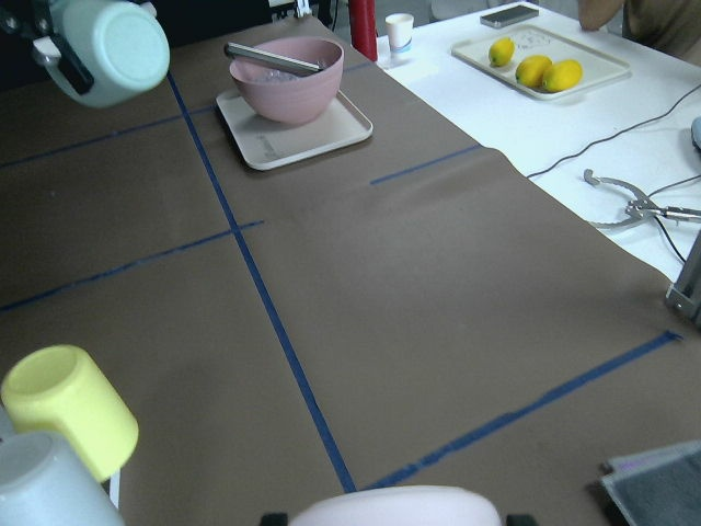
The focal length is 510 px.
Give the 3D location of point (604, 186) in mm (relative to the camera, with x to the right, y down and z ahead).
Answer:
(418, -123, 839)

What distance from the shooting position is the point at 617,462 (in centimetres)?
40.6

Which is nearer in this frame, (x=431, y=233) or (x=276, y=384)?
(x=276, y=384)

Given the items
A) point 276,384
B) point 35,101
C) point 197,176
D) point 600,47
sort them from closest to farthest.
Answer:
point 276,384 → point 197,176 → point 35,101 → point 600,47

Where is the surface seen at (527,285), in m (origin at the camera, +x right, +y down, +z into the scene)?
(0.196, 0.027, 0.566)

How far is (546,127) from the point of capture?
997 millimetres

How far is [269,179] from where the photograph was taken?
78.3 cm

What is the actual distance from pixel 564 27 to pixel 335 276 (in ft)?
3.771

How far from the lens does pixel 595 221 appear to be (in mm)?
777

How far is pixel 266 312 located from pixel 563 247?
35.9cm

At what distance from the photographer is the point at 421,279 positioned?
23.23 inches

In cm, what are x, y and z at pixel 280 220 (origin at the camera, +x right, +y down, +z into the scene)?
(-9.8, -5.6, 70.2)

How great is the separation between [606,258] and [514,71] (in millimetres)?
750

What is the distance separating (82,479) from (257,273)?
339mm

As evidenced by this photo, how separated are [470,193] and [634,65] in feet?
2.472

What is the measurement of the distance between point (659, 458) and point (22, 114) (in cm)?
124.1

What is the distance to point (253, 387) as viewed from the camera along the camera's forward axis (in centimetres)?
50.3

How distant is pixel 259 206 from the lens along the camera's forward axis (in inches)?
28.80

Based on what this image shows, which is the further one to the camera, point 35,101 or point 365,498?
point 35,101

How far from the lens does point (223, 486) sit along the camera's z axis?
0.433m

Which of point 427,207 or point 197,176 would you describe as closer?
point 427,207

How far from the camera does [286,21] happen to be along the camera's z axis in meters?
1.315

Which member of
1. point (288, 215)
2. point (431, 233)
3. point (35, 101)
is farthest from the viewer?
point (35, 101)
